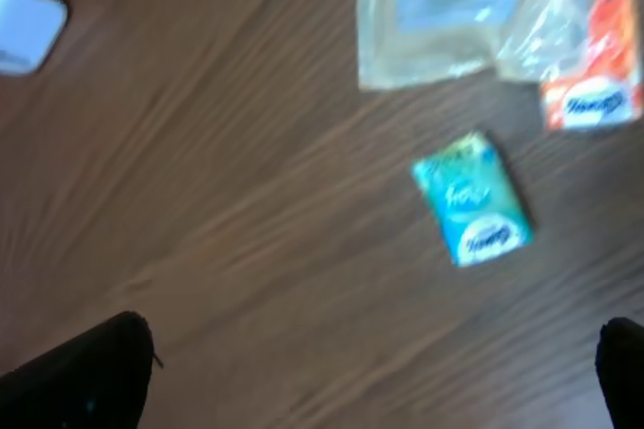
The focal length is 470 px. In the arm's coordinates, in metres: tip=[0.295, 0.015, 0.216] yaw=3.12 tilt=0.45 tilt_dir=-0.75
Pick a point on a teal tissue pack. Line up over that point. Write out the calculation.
Teal tissue pack: at (462, 178)
Spot straight below the gripper: (490, 188)
Offset right in the image ≈ -0.017 m
Offset up in the image ≈ 0.006 m
Image right, in the arm's axes = (cos(yaw), sin(yaw)) = (cos(3.12), sin(3.12)) = (-1.000, 0.022)
Image up, in the arm's axes = (-sin(yaw), cos(yaw)) = (-0.022, -1.000)
Move = offset right × image right + offset up × image up = -0.017 × (-1.000, 0.022) + 0.006 × (-0.022, -1.000) = (0.017, -0.006) m
Goal = tip + move = (0.295, 0.015) + (0.017, -0.006) = (0.312, 0.009) m
Distance to move = √(0.017² + (-0.006)²) = 0.018 m
Lined up to begin with (within 0.02 m)? 0.018 < 0.02, so yes
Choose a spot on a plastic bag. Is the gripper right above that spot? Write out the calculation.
Plastic bag: at (472, 6)
Spot straight below the gripper: (490, 188)
Offset right in the image ≈ -0.015 m
Offset up in the image ≈ 0.105 m
Image right, in the arm's axes = (cos(yaw), sin(yaw)) = (cos(3.12), sin(3.12)) = (-1.000, 0.022)
Image up, in the arm's axes = (-sin(yaw), cos(yaw)) = (-0.022, -1.000)
Move = offset right × image right + offset up × image up = -0.015 × (-1.000, 0.022) + 0.105 × (-0.022, -1.000) = (0.013, -0.105) m
Goal = tip + move = (0.295, 0.015) + (0.013, -0.105) = (0.308, -0.090) m
Distance to move = √(0.013² + (-0.105)²) = 0.106 m
Lined up (within 0.02 m)? 0.106 ≥ 0.02, so no
